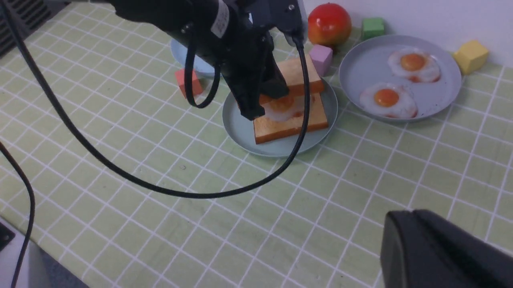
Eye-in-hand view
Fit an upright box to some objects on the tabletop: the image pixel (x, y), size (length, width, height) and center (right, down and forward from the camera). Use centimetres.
yellow block: [472, 55], [3.8, 3.5, 3.5], [34.1, -13.6, 58.1] cm

